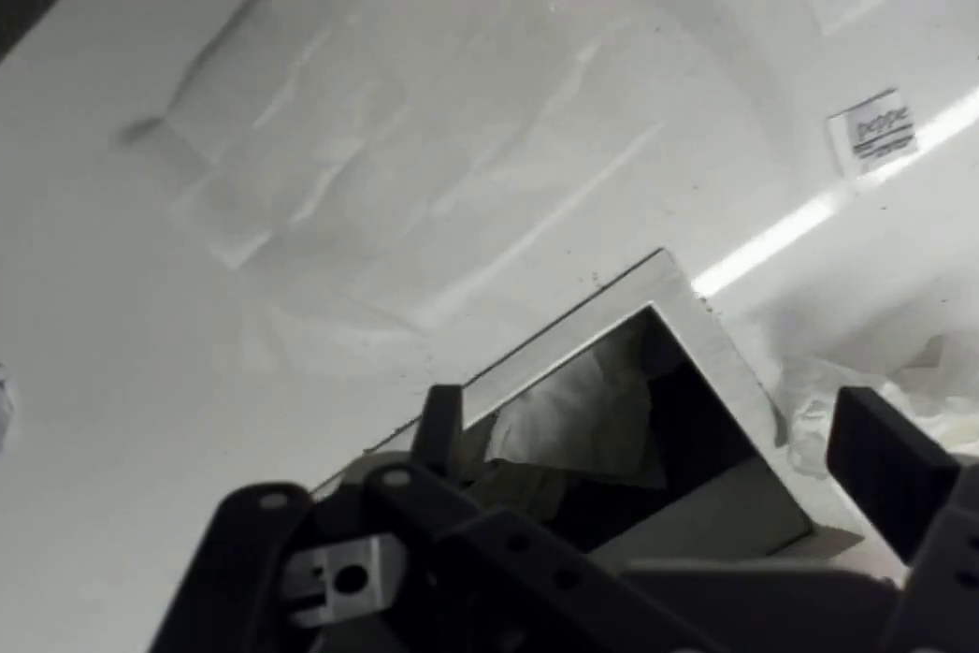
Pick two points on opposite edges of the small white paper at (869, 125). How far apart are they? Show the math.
Physical size ≈ 2.6 cm
Opposite edges: (860, 103), (886, 163)
Apparent size = √((886 − 860)² + (163 − 103)²) = 65 px
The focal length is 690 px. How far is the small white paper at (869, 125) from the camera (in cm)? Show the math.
Distance from the camera = focal length × physical size / apparent size = 690 × 2.6 / 65 = 27.6 cm
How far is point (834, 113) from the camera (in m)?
0.259
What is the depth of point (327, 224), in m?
0.272
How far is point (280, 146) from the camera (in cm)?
26.0
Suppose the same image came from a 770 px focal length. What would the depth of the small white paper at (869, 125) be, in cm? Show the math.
Distance from the camera = focal length × physical size / apparent size = 770 × 2.6 / 65 = 30.8 cm
